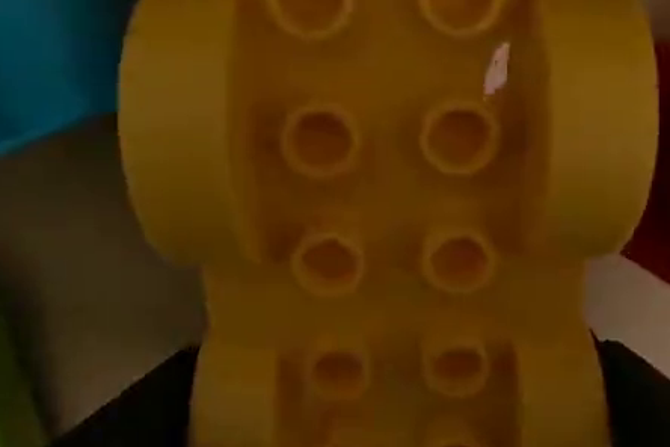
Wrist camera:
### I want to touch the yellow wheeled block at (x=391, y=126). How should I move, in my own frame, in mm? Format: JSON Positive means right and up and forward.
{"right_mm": -1, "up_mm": 46, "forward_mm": -5}

